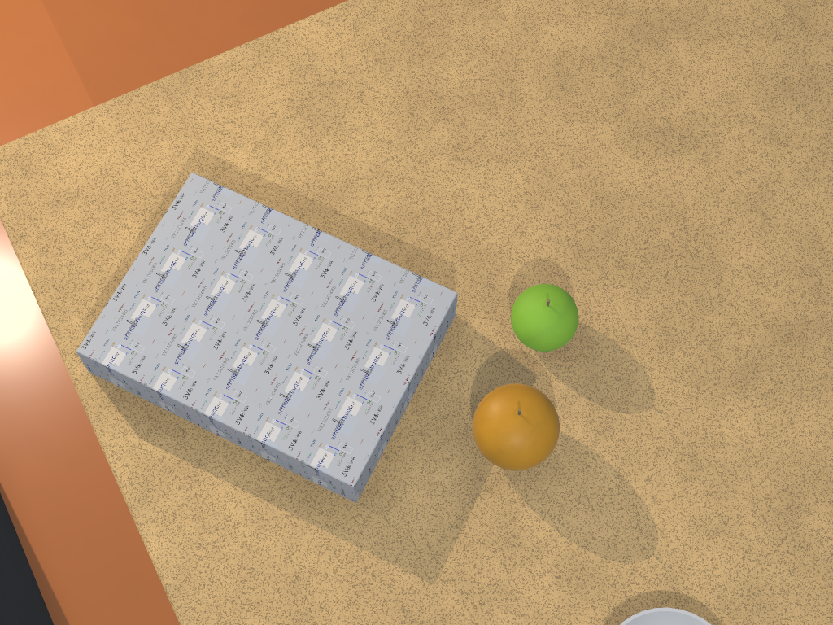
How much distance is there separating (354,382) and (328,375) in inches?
0.98

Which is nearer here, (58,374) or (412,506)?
(412,506)

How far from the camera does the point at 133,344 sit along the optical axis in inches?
48.04

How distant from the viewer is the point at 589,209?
1.340 meters

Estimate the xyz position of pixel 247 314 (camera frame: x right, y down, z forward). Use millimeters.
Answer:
(-158, 2, 1233)

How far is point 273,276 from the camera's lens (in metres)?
1.249

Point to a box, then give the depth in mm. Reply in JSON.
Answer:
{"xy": [271, 334], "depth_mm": 1225}

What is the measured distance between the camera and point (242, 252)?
1258mm

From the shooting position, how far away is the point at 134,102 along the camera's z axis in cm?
138.7

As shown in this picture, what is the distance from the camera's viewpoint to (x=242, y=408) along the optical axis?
1.196 metres

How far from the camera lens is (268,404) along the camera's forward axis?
1.198 metres

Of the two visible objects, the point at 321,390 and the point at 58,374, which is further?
the point at 58,374

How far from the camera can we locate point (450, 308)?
1.243 meters

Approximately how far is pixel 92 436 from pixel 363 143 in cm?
77.4

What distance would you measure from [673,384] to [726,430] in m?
0.066

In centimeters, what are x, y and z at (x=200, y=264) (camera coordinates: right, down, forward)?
(-20.5, -4.5, 125.3)

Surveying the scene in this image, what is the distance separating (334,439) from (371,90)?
408mm

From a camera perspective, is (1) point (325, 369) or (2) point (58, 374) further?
(2) point (58, 374)
